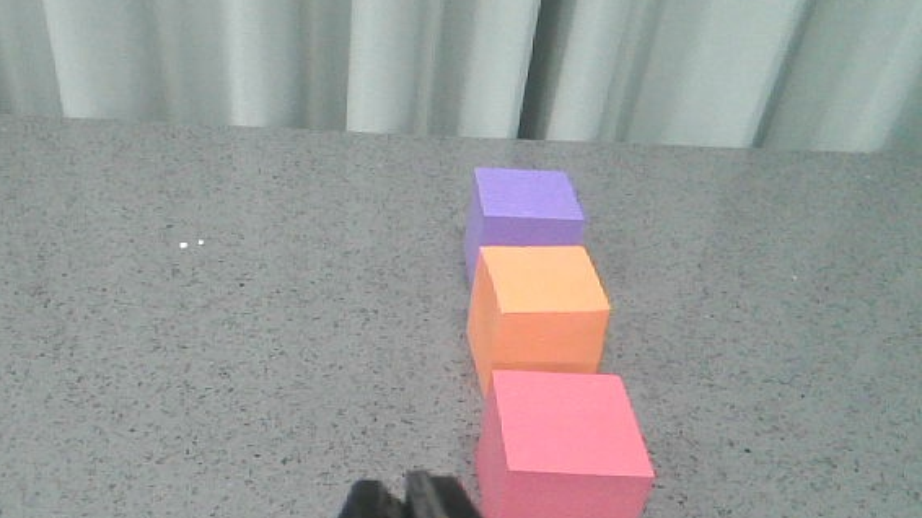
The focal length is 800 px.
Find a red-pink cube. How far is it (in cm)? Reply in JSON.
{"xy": [566, 474], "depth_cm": 31.8}
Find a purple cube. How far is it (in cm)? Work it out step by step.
Position in the image: (518, 206)
Opposite edges: (468, 225), (583, 225)
Apparent span = 583 - 468 = 115 px
True span ≈ 7.1 cm
Depth = focal length · true span / apparent span = 800 · 7.1 / 115 = 49.4 cm
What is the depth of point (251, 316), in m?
0.473
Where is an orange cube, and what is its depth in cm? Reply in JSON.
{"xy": [540, 308], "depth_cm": 39.8}
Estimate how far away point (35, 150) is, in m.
0.604
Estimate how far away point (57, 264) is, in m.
0.498
